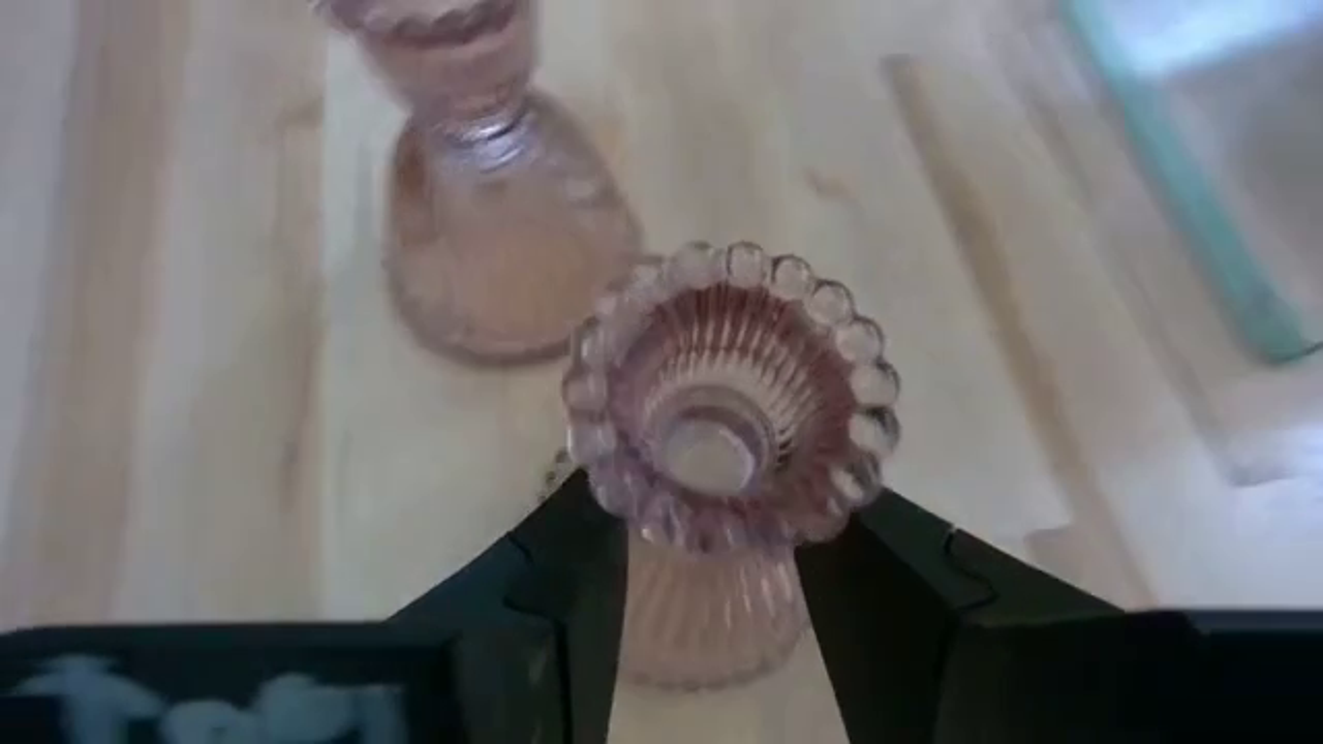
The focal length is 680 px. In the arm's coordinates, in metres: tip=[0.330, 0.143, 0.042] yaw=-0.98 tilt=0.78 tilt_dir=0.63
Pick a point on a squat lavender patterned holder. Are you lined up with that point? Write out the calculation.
Squat lavender patterned holder: at (732, 383)
Going straight down, the gripper lands at: (721, 482)
Gap right in the picture ≈ 0.000 m
Gap up in the picture ≈ 0.007 m
Picture right, in the arm's axes = (cos(yaw), sin(yaw)) = (cos(-0.98), sin(-0.98)) = (0.557, -0.830)
Picture up, in the arm's axes = (-sin(yaw), cos(yaw)) = (0.830, 0.557)
Move = gap right × picture right + gap up × picture up = 0.000 × (0.557, -0.830) + 0.007 × (0.830, 0.557) = (0.006, 0.004) m
Goal = tip + move = (0.330, 0.143) + (0.006, 0.004) = (0.336, 0.147) m
Length of the move = √(0.006² + 0.004²) = 0.007 m
Lined up (within 0.02 m)? 0.007 < 0.02, so yes
